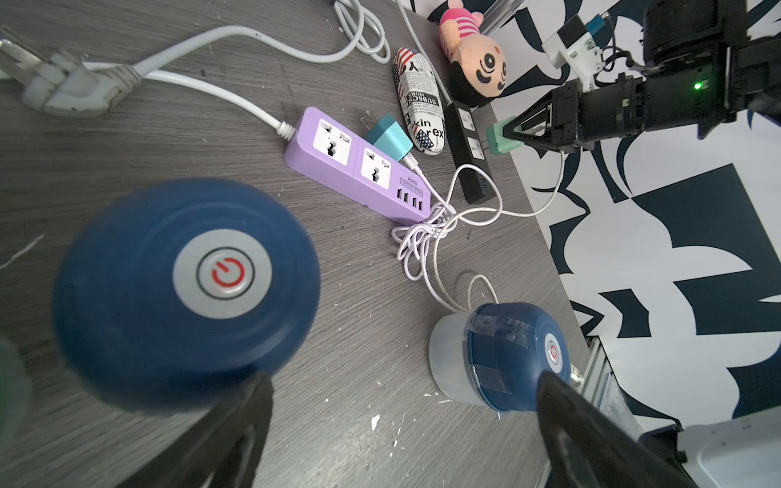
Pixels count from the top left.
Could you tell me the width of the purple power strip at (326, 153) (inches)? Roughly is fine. 2 in
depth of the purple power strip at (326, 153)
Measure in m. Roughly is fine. 0.24 m
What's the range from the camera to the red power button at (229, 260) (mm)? 95 mm
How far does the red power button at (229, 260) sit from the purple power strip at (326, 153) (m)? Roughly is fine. 0.17 m
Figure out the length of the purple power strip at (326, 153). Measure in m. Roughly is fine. 0.16 m
